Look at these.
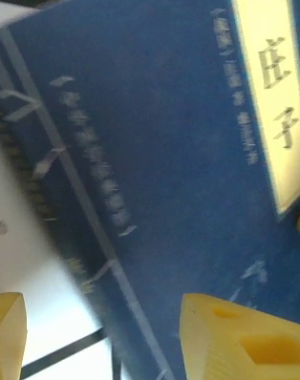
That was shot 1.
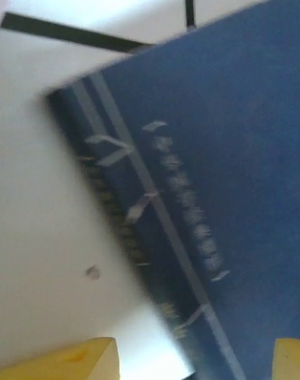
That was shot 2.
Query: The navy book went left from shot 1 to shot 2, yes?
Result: No.
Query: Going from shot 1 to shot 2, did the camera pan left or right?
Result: Left.
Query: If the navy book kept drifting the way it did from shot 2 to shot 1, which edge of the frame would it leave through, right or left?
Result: Left.
